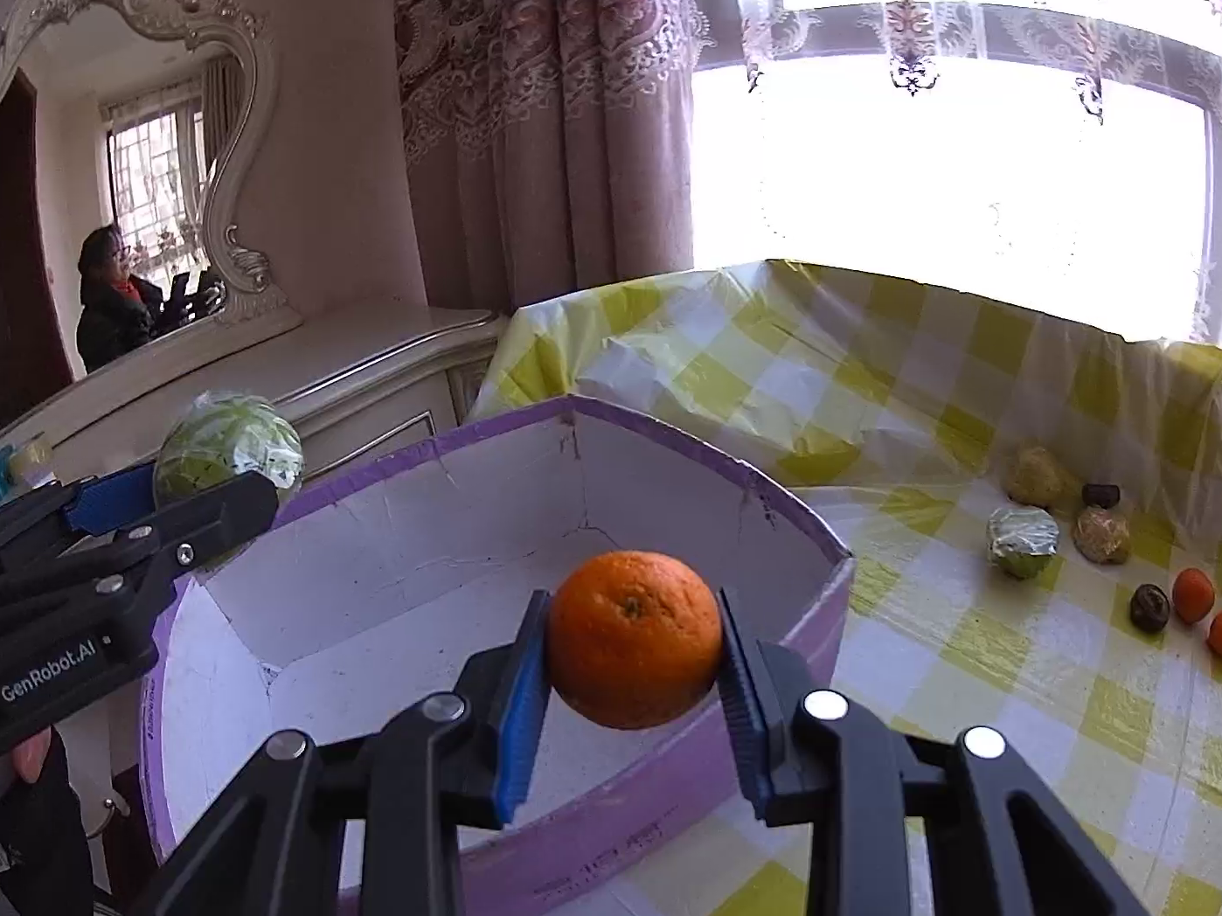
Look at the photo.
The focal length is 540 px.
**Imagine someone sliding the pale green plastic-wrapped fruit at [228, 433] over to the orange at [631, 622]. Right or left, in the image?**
Right

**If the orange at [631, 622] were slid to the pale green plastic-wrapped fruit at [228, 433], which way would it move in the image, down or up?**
Up

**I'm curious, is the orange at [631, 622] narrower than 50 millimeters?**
Yes

